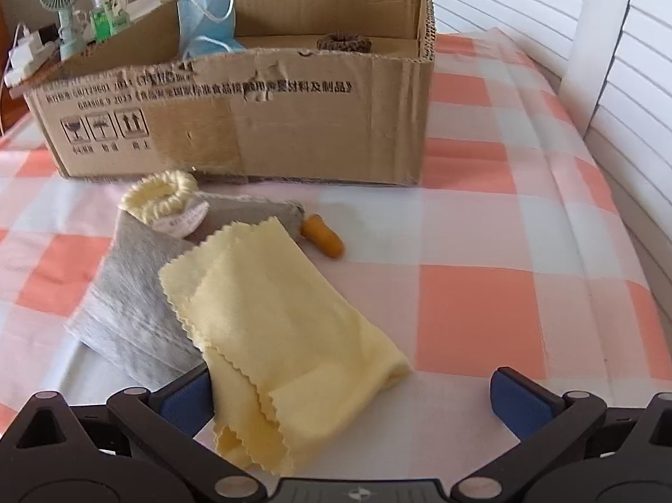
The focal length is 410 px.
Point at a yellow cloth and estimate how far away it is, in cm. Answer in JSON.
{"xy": [285, 330], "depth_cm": 12.1}
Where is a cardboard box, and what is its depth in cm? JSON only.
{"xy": [318, 125], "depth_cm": 19.5}
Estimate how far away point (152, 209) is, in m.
0.198
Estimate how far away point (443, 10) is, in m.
0.562
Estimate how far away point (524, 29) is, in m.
0.406
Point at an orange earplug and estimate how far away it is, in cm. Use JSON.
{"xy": [324, 236], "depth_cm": 19.3}
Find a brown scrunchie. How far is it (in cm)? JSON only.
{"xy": [343, 41], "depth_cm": 32.0}
